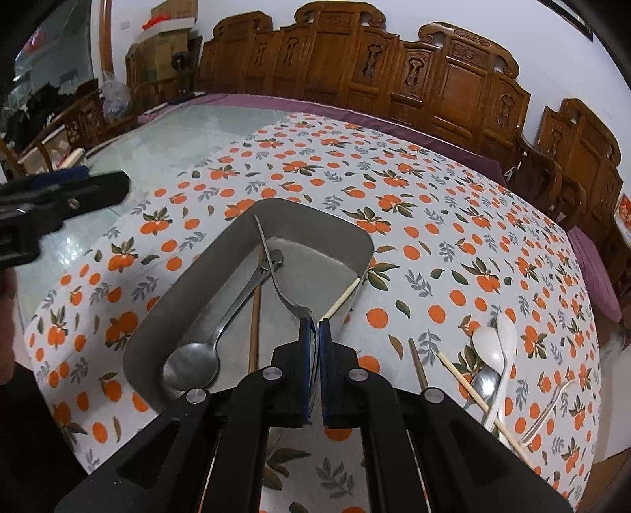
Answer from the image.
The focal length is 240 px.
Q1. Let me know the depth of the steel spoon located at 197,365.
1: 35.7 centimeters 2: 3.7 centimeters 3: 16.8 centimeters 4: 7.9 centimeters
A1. 3

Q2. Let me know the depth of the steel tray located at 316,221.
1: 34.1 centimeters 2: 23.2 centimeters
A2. 2

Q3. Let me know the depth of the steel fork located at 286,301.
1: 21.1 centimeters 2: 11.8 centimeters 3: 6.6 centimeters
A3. 1

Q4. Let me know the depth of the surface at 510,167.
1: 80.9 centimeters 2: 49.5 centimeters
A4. 1

